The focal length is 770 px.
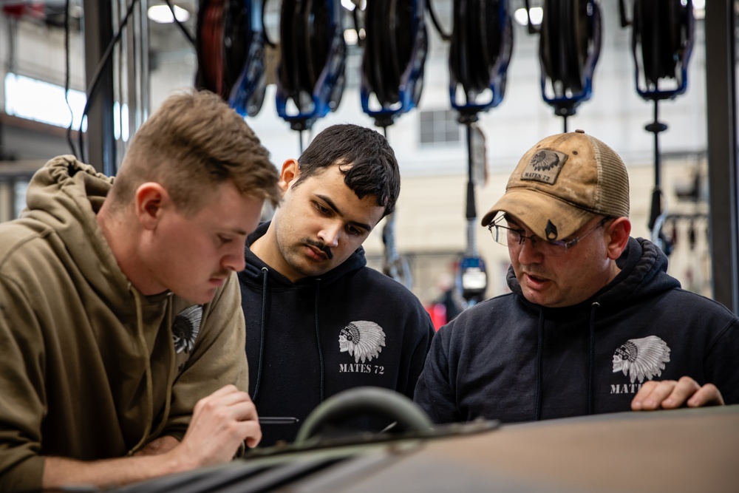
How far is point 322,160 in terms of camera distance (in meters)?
2.03

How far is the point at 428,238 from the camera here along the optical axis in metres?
11.7

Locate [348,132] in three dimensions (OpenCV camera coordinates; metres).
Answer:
(-0.06, -0.31, 2.10)

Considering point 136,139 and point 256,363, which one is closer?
point 136,139

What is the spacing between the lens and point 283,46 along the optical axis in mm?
2828

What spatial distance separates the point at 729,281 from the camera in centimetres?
246

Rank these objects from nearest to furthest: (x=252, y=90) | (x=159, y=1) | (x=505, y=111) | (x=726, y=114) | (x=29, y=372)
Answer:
(x=29, y=372)
(x=726, y=114)
(x=252, y=90)
(x=159, y=1)
(x=505, y=111)

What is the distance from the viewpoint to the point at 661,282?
177cm

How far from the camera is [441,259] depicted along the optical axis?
1172cm

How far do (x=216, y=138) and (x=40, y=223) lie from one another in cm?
33

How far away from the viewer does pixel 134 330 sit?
1.39 metres

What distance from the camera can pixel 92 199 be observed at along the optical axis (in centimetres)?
145

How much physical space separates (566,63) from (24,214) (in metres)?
1.90

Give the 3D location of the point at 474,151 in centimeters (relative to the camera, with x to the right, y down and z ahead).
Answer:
(38, -34, 276)

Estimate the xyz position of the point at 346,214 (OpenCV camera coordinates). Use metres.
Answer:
(-0.06, -0.08, 1.97)

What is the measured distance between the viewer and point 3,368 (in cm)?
119

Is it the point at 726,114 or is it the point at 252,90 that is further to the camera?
the point at 252,90

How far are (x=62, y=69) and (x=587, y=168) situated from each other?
33.9 ft

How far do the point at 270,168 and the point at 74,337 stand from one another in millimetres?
442

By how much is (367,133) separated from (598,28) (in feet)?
3.57

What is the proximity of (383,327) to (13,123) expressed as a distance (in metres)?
7.66

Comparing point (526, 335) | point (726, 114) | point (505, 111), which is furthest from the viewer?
point (505, 111)

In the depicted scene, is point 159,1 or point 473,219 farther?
point 159,1
